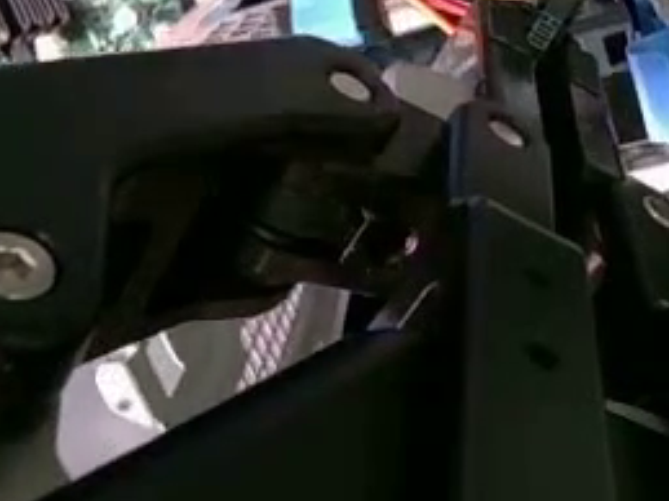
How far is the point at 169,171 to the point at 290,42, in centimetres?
2.8 cm.
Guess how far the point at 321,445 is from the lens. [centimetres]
7.8 cm.
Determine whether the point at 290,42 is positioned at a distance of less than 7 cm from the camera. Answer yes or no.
No.
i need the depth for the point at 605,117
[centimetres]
14.2 cm.
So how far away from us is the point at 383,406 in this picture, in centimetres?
8.4 cm.
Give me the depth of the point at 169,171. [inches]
3.7 in.
